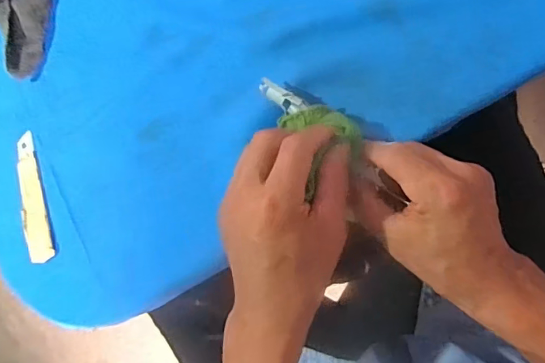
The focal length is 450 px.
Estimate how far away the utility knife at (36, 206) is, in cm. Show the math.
Opposite edges: (20, 138), (44, 264)
True size across the view ≈ 11.7 cm
Size in pixels = sqrt((44 - 20)^2 + (264 - 138)^2) = 128 px
Depth = focal length * true size / size in pixels = 450 * 11.7 / 128 = 41.1 cm
